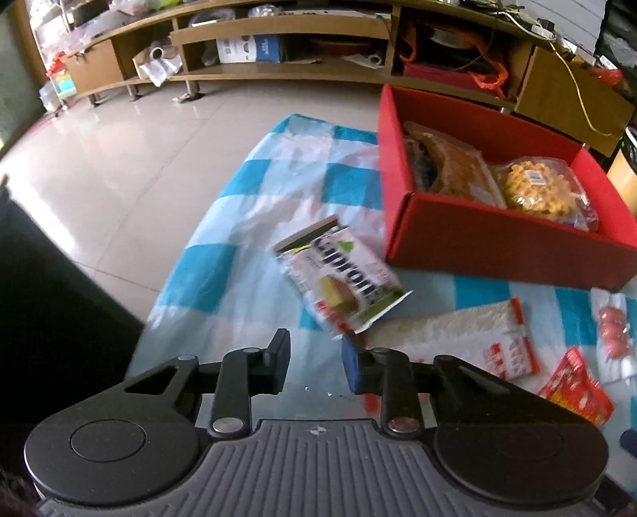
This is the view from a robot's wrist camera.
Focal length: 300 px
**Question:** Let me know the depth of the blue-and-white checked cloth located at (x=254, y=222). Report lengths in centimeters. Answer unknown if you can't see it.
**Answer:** 22.7 centimetres

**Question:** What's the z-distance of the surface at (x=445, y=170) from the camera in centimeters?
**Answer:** 19.9 centimetres

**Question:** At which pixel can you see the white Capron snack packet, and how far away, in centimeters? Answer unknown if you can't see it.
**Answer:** (x=342, y=280), 18.4 centimetres

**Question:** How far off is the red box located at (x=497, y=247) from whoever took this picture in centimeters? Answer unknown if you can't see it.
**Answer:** 17.2 centimetres

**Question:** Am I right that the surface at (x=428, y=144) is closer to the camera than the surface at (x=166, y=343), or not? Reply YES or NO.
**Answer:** NO

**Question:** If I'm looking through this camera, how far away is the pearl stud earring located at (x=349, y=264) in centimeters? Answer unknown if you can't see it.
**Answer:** unknown

